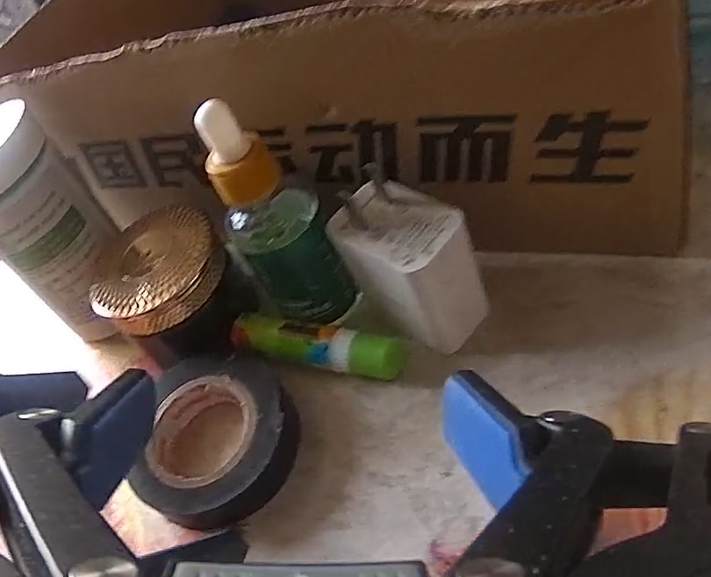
**Which of the two, the point at (389, 483) or the point at (88, 369), is further from the camera?**
point at (88, 369)

**What is the Euclidean distance between the point at (545, 406) and the point at (103, 58) in inches? Leave out the unit.**
7.8

**Distance between the point at (88, 369) and the point at (389, 483) please
I need it in inches. Leave out the unit.**
6.3

